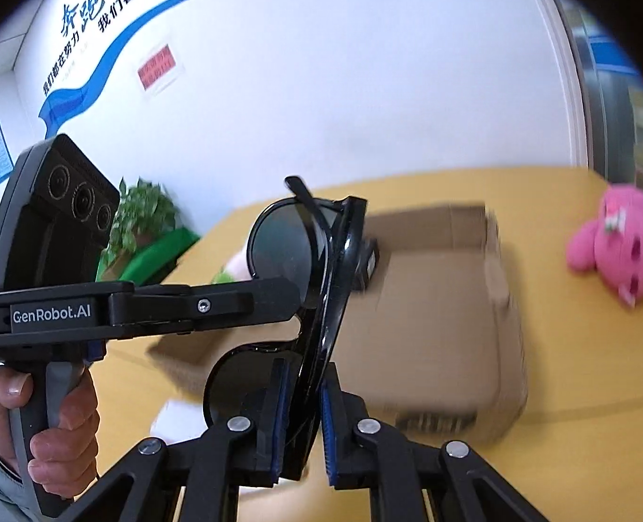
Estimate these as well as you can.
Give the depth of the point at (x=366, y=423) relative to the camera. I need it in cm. approx. 7.5cm
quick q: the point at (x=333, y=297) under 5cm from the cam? no
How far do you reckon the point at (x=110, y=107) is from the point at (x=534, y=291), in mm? approx. 1762mm
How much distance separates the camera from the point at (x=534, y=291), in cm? approx. 33.4cm
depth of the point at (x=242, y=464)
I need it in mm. approx. 59mm
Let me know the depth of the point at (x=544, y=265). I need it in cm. approx. 36.7cm
